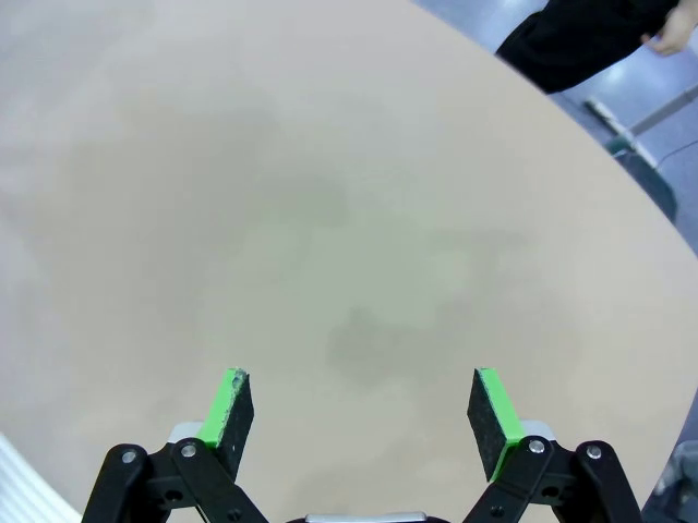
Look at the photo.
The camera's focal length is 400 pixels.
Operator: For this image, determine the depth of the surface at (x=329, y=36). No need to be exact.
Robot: 12 inches
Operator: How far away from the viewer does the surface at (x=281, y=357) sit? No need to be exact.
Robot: 11 inches
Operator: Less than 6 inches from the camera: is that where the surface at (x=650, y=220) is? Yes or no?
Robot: no
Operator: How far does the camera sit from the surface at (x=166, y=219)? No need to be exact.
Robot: 11 inches
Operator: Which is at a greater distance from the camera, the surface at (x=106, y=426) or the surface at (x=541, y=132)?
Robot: the surface at (x=541, y=132)
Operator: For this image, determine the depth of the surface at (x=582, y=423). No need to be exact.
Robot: 12 inches
